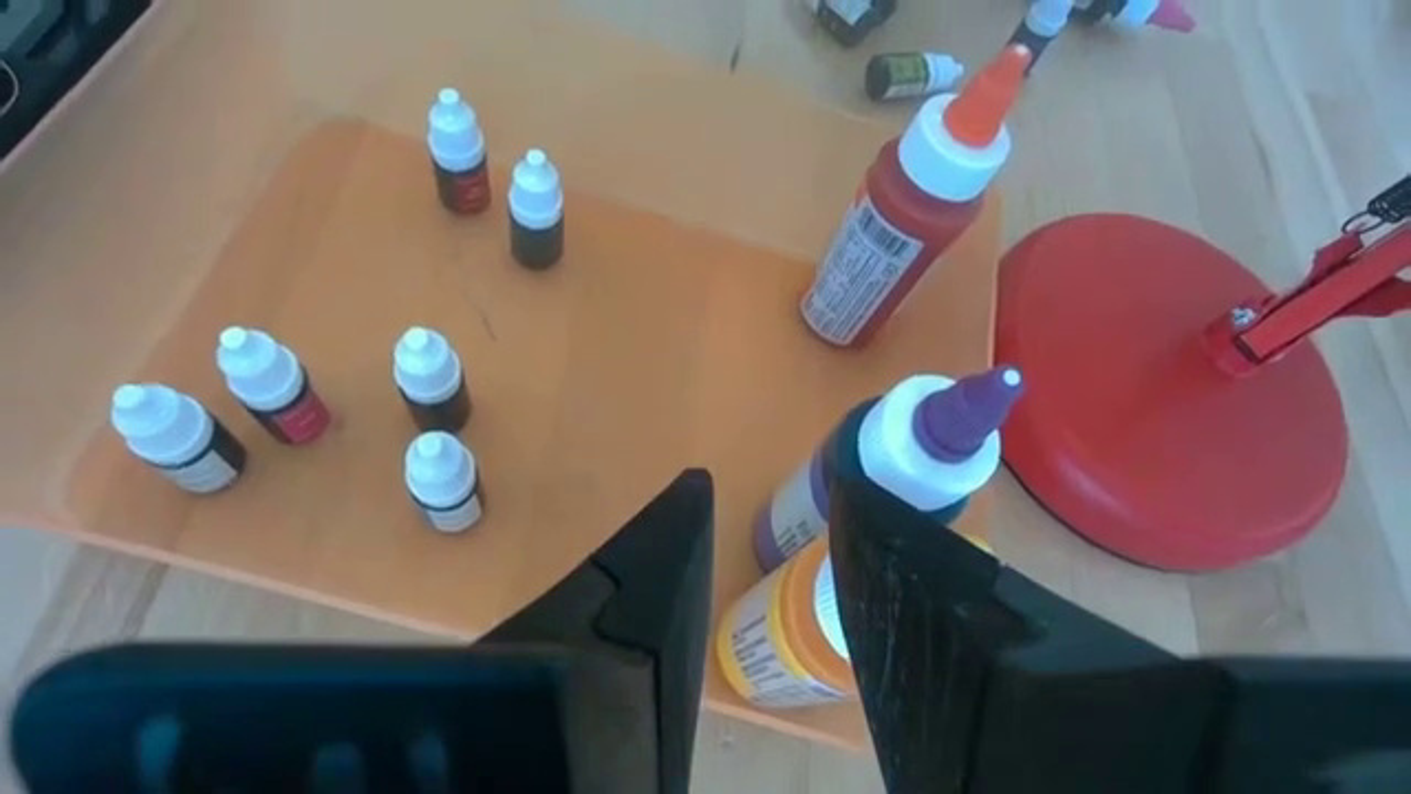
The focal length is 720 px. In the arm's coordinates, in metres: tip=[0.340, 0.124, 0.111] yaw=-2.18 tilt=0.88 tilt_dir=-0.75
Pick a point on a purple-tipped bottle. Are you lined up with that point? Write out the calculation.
Purple-tipped bottle: at (922, 431)
Going straight down, the gripper lands at: (670, 650)
Gap right in the image: about 0.037 m
Gap up in the image: about 0.027 m
Image right, in the arm's axes = (cos(yaw), sin(yaw)) = (cos(-2.18), sin(-2.18)) = (-0.572, -0.820)
Image up, in the arm's axes = (-sin(yaw), cos(yaw)) = (0.820, -0.572)
Move = gap right * image right + gap up * image up = 0.037 * (-0.572, -0.820) + 0.027 * (0.820, -0.572) = (0.001, -0.046) m
Goal = tip + move = (0.340, 0.124) + (0.001, -0.046) = (0.341, 0.078) m
Length of the move = sqrt(0.001^2 + (-0.046)^2) = 0.046 m
Lined up (within 0.02 m)? 0.046 >= 0.02, so no
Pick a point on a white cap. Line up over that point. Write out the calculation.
White cap: at (453, 129)
Going straight down, the gripper lands at: (670, 650)
Gap right in the image: about -0.080 m
Gap up in the image: about 0.148 m
Image right, in the arm's axes = (cos(yaw), sin(yaw)) = (cos(-2.18), sin(-2.18)) = (-0.572, -0.820)
Image up, in the arm's axes = (-sin(yaw), cos(yaw)) = (0.820, -0.572)
Move = gap right * image right + gap up * image up = -0.080 * (-0.572, -0.820) + 0.148 * (0.820, -0.572) = (0.167, -0.019) m
Goal = tip + move = (0.340, 0.124) + (0.167, -0.019) = (0.507, 0.105) m
Length of the move = sqrt(0.167^2 + (-0.019)^2) = 0.168 m
Already lined up (within 0.02 m)? 0.168 >= 0.02, so no
